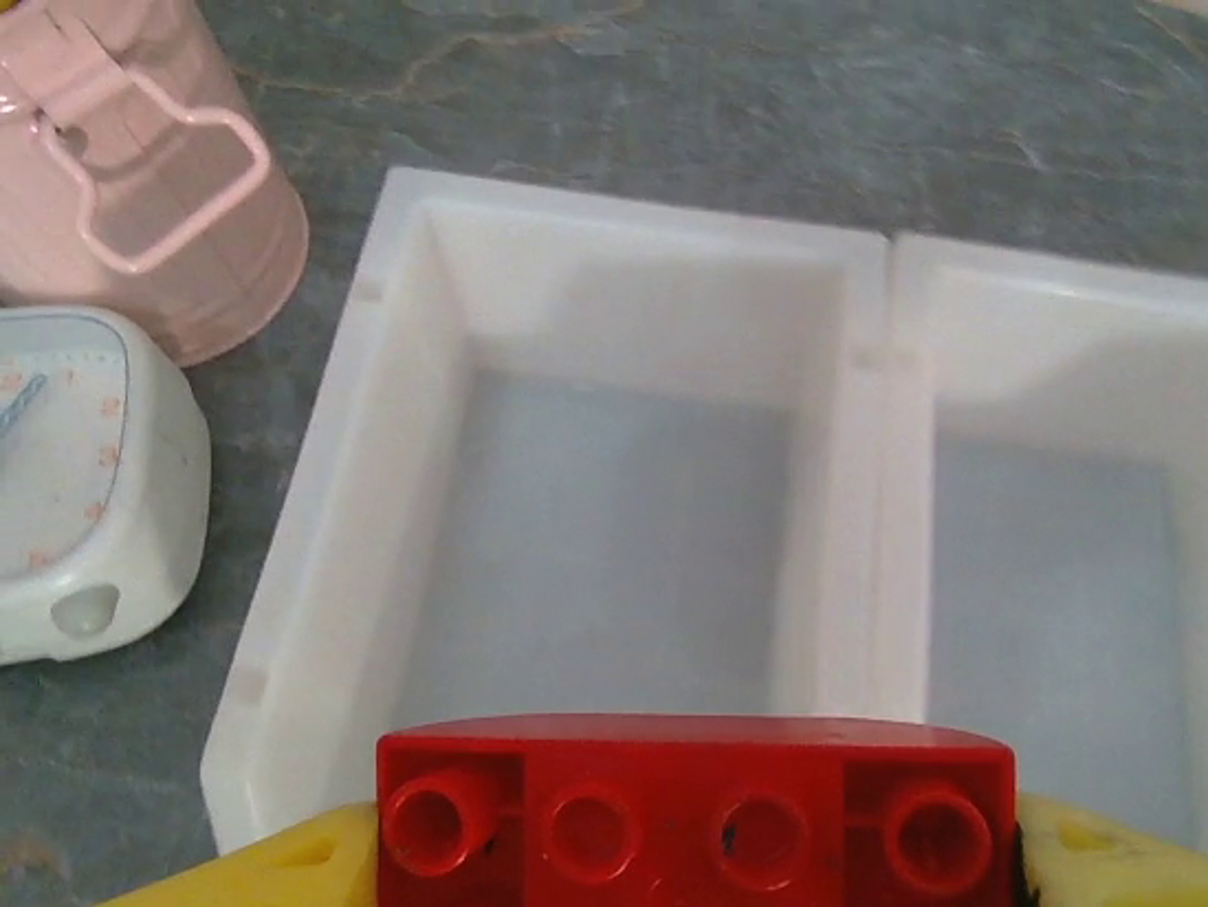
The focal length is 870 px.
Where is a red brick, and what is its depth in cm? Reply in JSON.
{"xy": [696, 881], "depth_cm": 7.1}
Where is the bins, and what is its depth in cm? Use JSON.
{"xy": [863, 386], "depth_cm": 19.2}
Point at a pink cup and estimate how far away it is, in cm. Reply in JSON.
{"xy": [133, 177], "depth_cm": 20.1}
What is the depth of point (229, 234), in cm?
24.4
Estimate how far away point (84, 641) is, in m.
0.21
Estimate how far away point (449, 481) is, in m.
0.25
